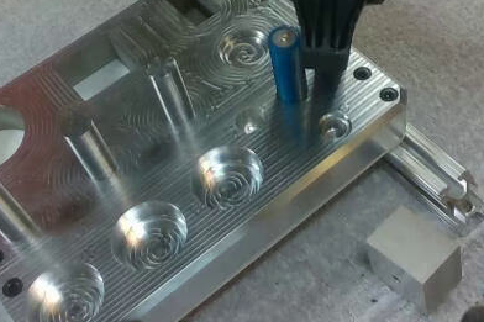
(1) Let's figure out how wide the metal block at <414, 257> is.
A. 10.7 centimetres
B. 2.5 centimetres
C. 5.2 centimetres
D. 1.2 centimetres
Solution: C. 5.2 centimetres
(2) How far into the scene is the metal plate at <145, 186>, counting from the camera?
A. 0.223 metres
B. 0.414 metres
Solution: B. 0.414 metres
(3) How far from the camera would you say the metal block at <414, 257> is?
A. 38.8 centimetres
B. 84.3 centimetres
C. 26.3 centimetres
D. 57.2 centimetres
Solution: A. 38.8 centimetres
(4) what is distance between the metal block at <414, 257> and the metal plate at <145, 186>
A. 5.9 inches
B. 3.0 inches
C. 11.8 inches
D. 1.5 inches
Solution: A. 5.9 inches
